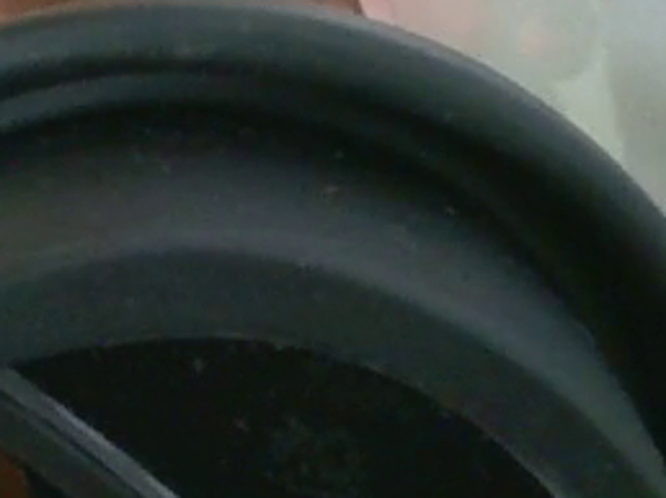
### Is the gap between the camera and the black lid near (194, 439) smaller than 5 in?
yep

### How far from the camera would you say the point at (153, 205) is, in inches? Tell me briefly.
The z-distance from the camera to the point at (153, 205) is 2.3 in.

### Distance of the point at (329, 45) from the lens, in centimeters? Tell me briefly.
In camera coordinates, the point at (329, 45) has a depth of 6.6 cm.

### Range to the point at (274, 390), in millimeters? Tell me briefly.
In camera coordinates, the point at (274, 390) has a depth of 64 mm.

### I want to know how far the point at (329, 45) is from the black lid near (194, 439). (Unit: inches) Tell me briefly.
Between the point at (329, 45) and the black lid near (194, 439), the distance is 1.1 in.

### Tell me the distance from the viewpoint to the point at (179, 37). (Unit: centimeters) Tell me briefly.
The distance between the lens and the point at (179, 37) is 6.4 cm.

